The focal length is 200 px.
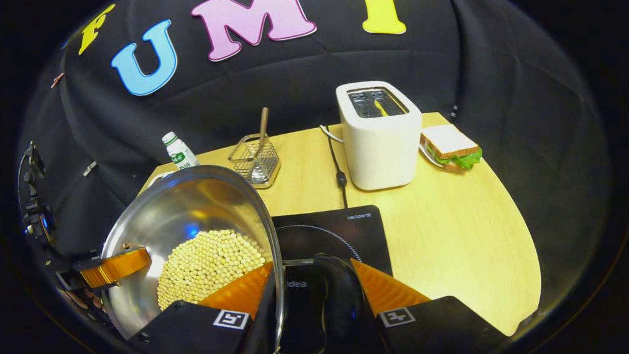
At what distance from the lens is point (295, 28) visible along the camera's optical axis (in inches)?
17.95

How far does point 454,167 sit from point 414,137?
0.474 feet

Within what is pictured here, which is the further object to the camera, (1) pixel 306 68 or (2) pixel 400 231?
(1) pixel 306 68

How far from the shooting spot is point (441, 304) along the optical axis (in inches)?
2.26

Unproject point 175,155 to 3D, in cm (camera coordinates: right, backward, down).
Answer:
(-35.4, -41.5, -6.3)

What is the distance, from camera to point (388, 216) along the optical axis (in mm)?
323

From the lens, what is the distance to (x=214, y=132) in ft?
2.401

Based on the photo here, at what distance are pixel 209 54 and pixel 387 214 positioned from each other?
0.752 m

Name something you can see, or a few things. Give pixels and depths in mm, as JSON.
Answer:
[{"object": "worktop", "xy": [459, 246], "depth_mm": 239}, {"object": "induction cooktop", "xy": [341, 228], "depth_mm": 278}, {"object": "pot", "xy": [192, 228], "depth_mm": 211}]

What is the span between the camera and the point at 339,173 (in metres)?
0.412

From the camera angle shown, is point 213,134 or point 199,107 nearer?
point 199,107

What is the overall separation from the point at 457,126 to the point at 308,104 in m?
0.689

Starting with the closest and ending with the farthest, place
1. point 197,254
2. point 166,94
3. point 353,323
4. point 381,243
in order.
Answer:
point 353,323
point 197,254
point 381,243
point 166,94

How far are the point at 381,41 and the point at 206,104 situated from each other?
69.0 centimetres

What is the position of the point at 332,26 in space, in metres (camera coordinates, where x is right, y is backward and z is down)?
(0.061, -0.456, -0.543)

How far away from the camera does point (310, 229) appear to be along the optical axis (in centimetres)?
28.9

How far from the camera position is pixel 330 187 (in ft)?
1.361

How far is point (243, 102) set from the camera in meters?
0.650
